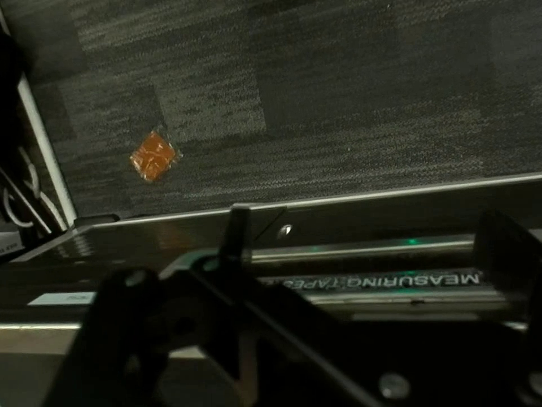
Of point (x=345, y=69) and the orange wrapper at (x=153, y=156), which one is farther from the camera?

orange wrapper at (x=153, y=156)

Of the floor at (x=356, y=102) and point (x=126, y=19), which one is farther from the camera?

point (x=126, y=19)

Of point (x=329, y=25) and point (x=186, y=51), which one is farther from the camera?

point (x=186, y=51)

